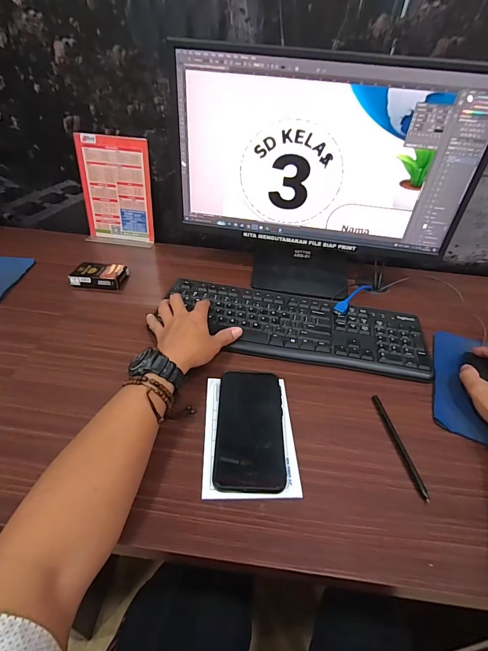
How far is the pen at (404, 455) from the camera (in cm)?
41.4
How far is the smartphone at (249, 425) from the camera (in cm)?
41.2
